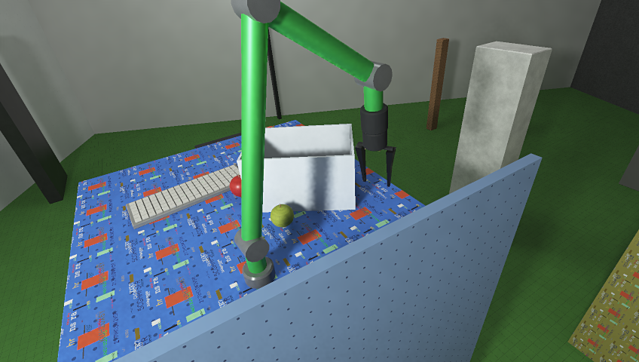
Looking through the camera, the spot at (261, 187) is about 588 millimetres away.
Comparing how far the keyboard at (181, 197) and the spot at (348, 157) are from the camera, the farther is the keyboard at (181, 197).
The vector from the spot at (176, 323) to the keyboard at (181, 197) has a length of 434 millimetres.
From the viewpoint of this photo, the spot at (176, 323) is 628 millimetres away.
